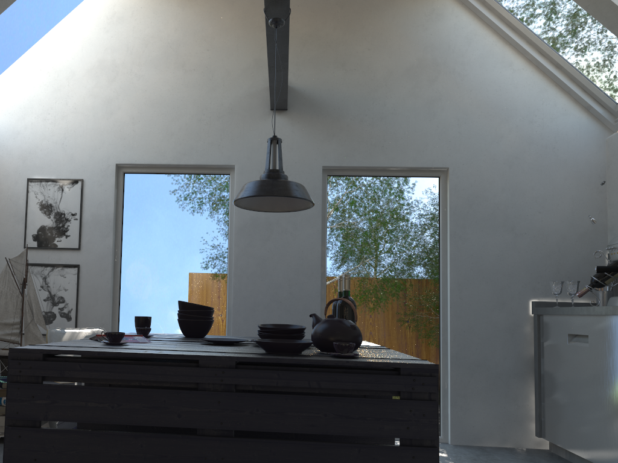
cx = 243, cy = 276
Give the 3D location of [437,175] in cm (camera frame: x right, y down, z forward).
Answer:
(154, -80, 418)

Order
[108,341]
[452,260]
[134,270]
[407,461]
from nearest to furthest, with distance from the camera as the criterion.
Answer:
[407,461]
[108,341]
[452,260]
[134,270]

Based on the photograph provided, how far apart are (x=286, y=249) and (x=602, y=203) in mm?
2426

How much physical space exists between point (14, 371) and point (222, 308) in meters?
2.48

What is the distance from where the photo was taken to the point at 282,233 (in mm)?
4178

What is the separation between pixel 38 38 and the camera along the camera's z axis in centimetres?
1165

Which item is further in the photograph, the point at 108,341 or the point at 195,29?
the point at 195,29

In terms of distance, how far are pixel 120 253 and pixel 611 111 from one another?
3959 millimetres

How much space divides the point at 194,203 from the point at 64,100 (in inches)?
54.1

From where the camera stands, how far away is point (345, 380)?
1785 millimetres

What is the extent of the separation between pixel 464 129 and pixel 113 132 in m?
2.81

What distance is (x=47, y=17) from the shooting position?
1146 cm

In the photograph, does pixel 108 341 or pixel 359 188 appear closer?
pixel 108 341

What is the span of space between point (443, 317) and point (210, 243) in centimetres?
191

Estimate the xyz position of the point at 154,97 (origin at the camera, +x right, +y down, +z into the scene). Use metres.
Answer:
(-0.72, -1.47, 4.33)

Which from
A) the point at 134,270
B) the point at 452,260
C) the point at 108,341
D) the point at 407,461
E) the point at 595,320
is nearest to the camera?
the point at 407,461

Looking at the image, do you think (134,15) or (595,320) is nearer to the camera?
(595,320)

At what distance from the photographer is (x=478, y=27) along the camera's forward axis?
418cm

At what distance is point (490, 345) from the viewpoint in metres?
4.00

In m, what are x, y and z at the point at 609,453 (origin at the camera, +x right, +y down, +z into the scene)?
(2.11, 1.02, 3.06)

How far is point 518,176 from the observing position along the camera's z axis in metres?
4.08

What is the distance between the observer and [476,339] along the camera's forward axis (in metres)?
4.01

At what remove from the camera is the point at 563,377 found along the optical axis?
3.57m
